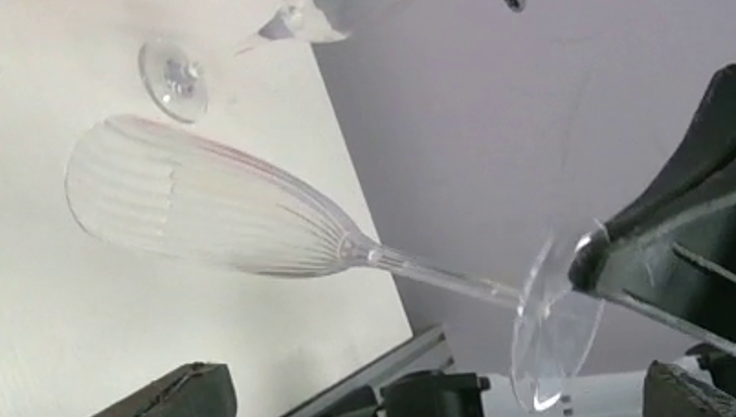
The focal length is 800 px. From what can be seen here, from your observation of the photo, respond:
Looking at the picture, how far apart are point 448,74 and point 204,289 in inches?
15.72

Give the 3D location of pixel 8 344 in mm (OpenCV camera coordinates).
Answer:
(-195, 75, 447)

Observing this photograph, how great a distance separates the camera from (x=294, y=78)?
0.824m

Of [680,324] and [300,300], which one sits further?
[300,300]

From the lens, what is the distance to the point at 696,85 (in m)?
0.767

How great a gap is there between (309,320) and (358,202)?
0.642ft

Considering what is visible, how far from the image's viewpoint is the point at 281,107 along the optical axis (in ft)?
2.577

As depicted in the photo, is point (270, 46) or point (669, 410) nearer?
point (669, 410)

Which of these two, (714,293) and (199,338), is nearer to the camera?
(714,293)

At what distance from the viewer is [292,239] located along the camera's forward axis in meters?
0.295

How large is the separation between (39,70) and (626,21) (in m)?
0.538

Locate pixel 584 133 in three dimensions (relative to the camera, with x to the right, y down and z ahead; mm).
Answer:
(225, -78, 820)

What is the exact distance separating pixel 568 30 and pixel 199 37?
14.37 inches

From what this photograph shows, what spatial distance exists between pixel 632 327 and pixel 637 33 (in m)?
0.301

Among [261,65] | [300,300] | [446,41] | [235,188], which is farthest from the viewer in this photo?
[446,41]

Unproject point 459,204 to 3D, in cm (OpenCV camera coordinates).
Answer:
(10.3, -0.3, 88.4)

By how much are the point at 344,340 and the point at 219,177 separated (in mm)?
448

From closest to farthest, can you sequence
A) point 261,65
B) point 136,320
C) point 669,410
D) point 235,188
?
point 669,410 < point 235,188 < point 136,320 < point 261,65

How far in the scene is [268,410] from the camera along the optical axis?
0.607 meters

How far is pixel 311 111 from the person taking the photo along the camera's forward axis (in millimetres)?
831

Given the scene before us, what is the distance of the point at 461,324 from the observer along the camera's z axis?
90.0 cm

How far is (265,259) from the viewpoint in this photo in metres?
0.302

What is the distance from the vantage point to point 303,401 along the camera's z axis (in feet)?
2.122
